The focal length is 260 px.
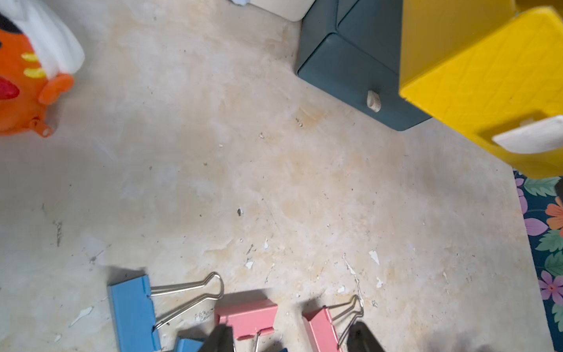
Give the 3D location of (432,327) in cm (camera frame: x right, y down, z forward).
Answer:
(20.0, 18.8, 33.1)

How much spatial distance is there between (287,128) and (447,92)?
0.584ft

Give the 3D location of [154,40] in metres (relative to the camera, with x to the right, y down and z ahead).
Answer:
(-0.117, -0.117, 0.256)

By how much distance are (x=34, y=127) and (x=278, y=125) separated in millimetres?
196

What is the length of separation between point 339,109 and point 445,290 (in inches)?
11.21

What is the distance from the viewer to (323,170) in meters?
0.310

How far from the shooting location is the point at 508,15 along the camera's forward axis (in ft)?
0.350

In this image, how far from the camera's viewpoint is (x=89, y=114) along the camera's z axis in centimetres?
21.8

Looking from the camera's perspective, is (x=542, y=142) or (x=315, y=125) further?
(x=315, y=125)

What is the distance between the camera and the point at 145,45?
0.825ft

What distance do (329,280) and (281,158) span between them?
5.28 inches

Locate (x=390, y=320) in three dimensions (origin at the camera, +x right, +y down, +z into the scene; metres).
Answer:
(0.130, 0.162, 0.302)

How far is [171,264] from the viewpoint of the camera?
21.6 cm

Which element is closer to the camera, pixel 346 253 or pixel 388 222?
pixel 346 253

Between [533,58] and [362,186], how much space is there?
0.226 metres

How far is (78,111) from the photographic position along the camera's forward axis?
21.5cm

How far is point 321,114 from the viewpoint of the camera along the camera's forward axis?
0.331 metres

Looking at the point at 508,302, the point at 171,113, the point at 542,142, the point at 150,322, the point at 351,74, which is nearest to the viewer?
the point at 542,142

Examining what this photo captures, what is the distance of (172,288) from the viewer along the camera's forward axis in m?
0.212

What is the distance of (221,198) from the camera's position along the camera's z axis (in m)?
0.248

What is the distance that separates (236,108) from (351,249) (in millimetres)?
195

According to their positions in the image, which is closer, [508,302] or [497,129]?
[497,129]

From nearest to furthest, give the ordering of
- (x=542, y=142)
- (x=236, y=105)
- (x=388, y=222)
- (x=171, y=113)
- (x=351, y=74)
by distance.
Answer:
(x=542, y=142), (x=171, y=113), (x=236, y=105), (x=351, y=74), (x=388, y=222)
